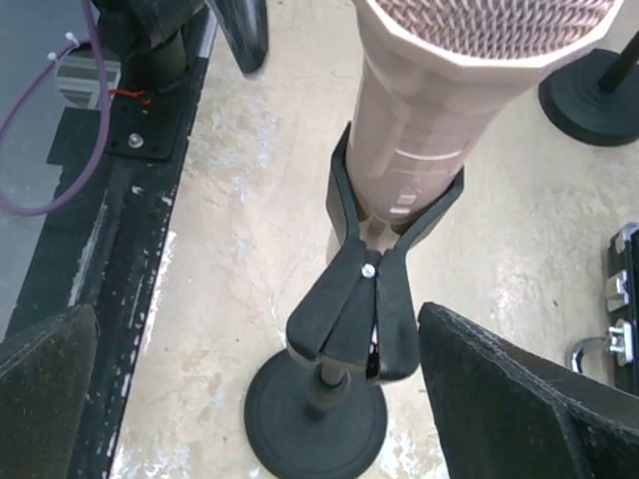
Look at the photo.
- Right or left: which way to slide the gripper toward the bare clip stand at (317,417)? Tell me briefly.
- Right!
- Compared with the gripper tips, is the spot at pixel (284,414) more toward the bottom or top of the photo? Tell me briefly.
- The spot at pixel (284,414) is closer to the bottom edge than the gripper tips.
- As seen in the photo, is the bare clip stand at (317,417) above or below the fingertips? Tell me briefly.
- In the photo, the bare clip stand at (317,417) is below the fingertips.
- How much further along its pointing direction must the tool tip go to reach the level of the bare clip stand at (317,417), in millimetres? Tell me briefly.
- Approximately 121 millimeters.
